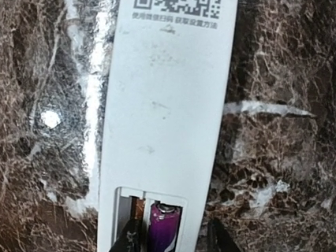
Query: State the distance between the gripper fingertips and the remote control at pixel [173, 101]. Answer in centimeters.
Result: 5.2 cm, roughly.
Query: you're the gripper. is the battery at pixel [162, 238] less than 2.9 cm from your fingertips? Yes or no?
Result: Yes
